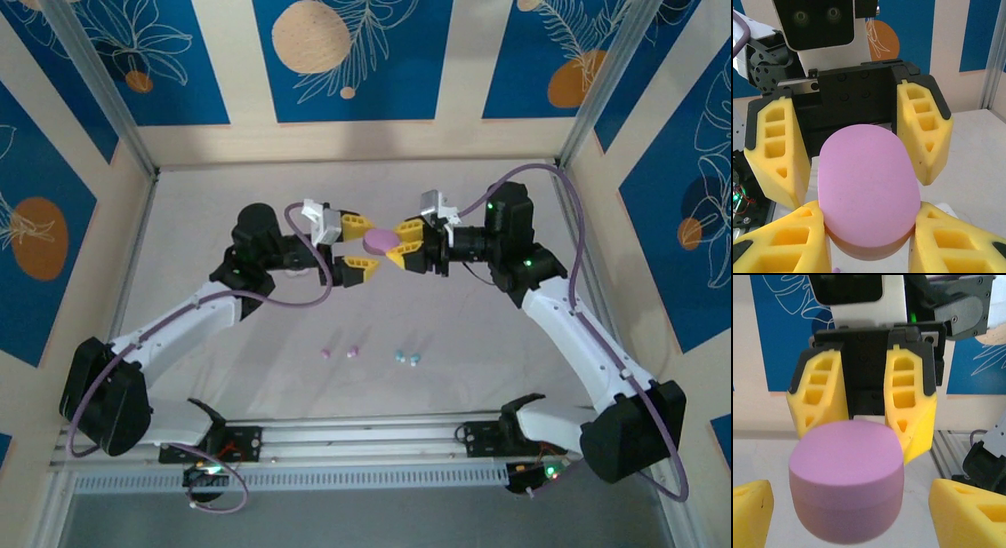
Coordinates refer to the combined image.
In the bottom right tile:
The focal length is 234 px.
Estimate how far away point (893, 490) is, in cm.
7.5
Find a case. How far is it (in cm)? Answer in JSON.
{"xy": [847, 483], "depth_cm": 7.0}
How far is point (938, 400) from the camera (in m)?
0.699
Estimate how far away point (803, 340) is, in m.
0.654
